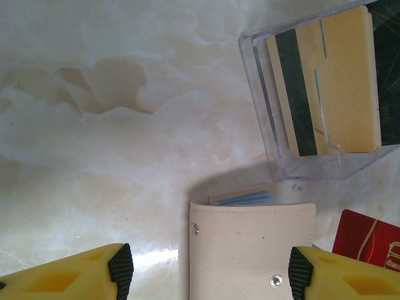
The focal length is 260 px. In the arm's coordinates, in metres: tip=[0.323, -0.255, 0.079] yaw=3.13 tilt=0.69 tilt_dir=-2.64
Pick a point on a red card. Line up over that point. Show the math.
Red card: pixel (372, 240)
Where the gripper would land: (142, 210)
Error right in the picture ≈ 0.112 m
Error up in the picture ≈ -0.020 m
Picture right, in the arm's axes = (cos(yaw), sin(yaw)) = (cos(3.13), sin(3.13)) = (-1.000, 0.012)
Picture up, in the arm's axes = (-sin(yaw), cos(yaw)) = (-0.012, -1.000)
Move = error right × picture right + error up × picture up = 0.112 × (-1.000, 0.012) + (-0.020) × (-0.012, -1.000) = (-0.112, 0.021) m
Goal = tip + move = (0.323, -0.255) + (-0.112, 0.021) = (0.211, -0.234) m
Distance to move = √((-0.112)² + 0.021²) = 0.114 m
Lined up before moving (within 0.02 m)? 0.114 ≥ 0.02, so no
